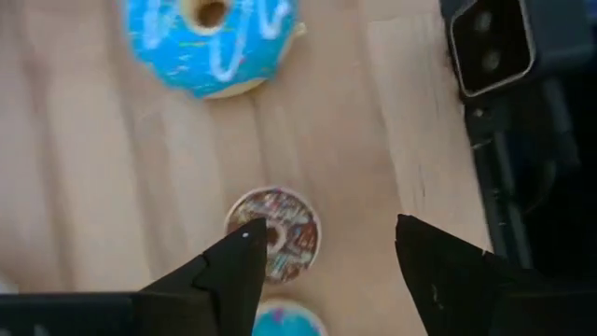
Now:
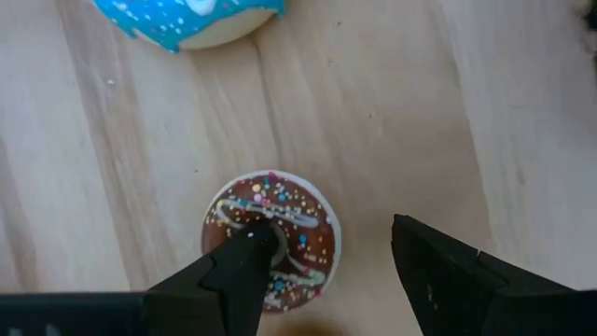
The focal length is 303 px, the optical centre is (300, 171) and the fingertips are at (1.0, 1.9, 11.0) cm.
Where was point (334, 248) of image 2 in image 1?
[317, 237]
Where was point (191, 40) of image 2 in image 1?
[211, 95]
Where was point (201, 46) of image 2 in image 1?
[216, 97]
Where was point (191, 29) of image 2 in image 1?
[213, 89]
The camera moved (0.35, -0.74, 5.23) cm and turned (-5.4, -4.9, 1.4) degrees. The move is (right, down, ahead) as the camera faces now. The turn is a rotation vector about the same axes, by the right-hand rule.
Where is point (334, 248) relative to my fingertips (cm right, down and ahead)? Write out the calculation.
Match in image 1: (317, 237)
Lens distortion: small
With the camera's turn undone = (317, 237) rotated by (5.4, 4.9, -1.4) degrees = (344, 207)
Parallax in y = 207 - 248 = -41 px
Pixels from centre = 207 - 171 = 36 px
Depth = (focal length * move down - pixels from centre * move ahead) / parallax = (303 * (-0.74) - 36 * 5.23) / (-41) = (-224.22 - 188.28) / (-41) = -412.5 / (-41) = 10.1 cm
Right of the camera = (x - centre x) * depth / focal length = (334 - 300) * 10.1 / 303 = 1.1 cm
Down from the camera = (y - centre y) * depth / focal length = (248 - 171) * 10.1 / 303 = 2.6 cm
From the fingertips = (right, down, depth) - fingertips = (1.1, 2.6, 10.1) - (1.0, 1.9, 11.0) = (0.1, 0.7, -0.9) cm
Between the fingers? yes
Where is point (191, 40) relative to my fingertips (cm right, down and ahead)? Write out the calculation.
Match in image 1: (211, 95)
Lens distortion: small
With the camera's turn undone = (211, 95) rotated by (5.4, 4.9, -1.4) degrees = (234, 68)
Parallax in x = 234 - 191 = 43 px
Pixels from centre = 234 - 300 = -66 px
Depth = (focal length * move right - pixels from centre * move ahead) / parallax = (303 * 0.35 - (-66) * 5.23) / 43 = (106.05 - (-345.18)) / 43 = 451.23 / 43 = 10.5 cm
Right of the camera = (x - centre x) * depth / focal length = (191 - 300) * 10.5 / 303 = -3.8 cm
Down from the camera = (y - centre y) * depth / focal length = (40 - 171) * 10.5 / 303 = -4.5 cm
From the fingertips = (right, down, depth) - fingertips = (-3.8, -4.5, 10.5) - (1.0, 1.9, 11.0) = (-4.8, -6.4, -0.5) cm
Between the fingers? no
